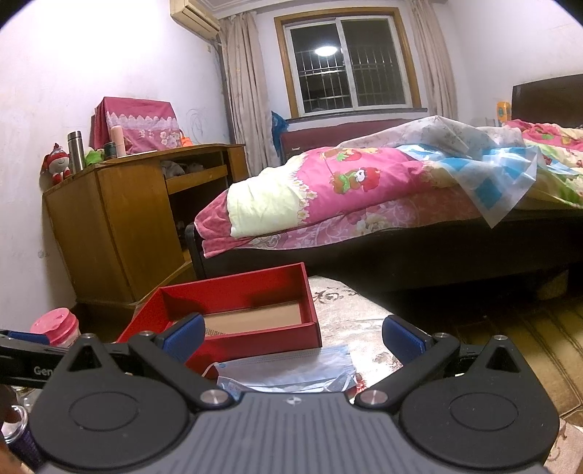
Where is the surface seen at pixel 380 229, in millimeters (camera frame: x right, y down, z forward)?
(190, -53, 577)

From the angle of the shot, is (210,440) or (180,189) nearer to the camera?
(210,440)

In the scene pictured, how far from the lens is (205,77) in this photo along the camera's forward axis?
2.223m

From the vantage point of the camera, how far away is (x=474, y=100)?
218.4 cm

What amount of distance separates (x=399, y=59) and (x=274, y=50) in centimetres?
148.4

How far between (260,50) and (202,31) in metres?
0.751

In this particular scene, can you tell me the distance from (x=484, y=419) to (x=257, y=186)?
0.623 metres

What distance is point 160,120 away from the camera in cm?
145.0

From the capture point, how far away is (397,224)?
1.855 ft

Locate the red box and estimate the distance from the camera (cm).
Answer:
[255,339], 30.8 cm

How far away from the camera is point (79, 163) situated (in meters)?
0.769

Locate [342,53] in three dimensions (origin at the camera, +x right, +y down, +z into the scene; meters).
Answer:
(0.575, -2.375, 2.553)

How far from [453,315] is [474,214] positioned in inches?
14.07

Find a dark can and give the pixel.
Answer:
(22, 434)

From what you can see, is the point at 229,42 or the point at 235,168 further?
the point at 229,42

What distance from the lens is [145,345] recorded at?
7.5cm

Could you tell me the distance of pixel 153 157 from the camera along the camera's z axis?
944 millimetres

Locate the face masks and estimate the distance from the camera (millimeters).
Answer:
(288, 372), 301 millimeters

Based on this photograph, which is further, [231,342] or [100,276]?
[100,276]

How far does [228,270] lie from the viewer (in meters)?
0.655
